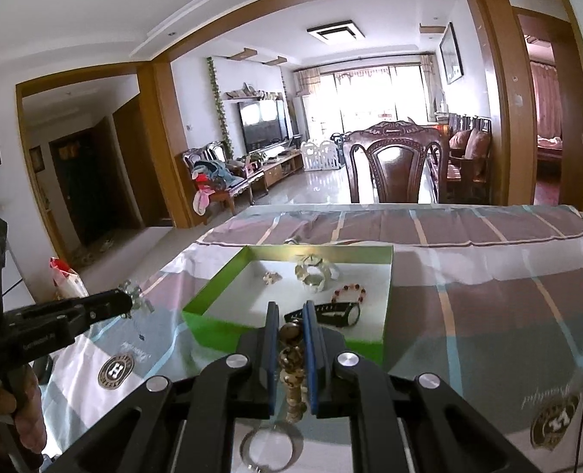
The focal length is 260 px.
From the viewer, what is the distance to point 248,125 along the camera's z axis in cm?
435.8

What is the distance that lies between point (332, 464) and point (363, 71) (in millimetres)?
6298

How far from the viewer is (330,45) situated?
410.0cm

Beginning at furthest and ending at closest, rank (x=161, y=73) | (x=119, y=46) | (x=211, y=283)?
(x=161, y=73) → (x=119, y=46) → (x=211, y=283)

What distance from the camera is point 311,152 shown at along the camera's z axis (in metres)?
4.93

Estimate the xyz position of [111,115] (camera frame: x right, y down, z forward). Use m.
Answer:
(-2.870, -1.951, 3.172)

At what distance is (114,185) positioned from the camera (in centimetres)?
376.3

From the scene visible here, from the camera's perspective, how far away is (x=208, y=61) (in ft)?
11.01

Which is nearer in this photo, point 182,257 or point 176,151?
point 182,257

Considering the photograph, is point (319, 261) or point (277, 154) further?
point (277, 154)

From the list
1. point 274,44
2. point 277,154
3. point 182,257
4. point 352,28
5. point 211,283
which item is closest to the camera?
point 211,283

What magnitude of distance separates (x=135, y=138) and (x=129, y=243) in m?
1.56

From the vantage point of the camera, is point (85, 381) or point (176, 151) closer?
point (85, 381)

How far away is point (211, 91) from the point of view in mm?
3527

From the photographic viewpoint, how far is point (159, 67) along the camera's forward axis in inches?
100.49

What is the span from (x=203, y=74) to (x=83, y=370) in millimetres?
4174

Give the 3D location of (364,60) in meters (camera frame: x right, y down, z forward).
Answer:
(1.605, -3.919, 4.770)

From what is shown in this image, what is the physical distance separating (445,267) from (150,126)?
3529 mm

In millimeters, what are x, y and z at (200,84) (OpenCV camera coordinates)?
(-1357, -2283, 3326)

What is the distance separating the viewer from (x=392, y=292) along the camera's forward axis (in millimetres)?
406

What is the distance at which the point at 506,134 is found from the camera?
1.47 meters

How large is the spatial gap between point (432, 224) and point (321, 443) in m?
0.56

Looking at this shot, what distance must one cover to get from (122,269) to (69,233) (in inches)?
78.67
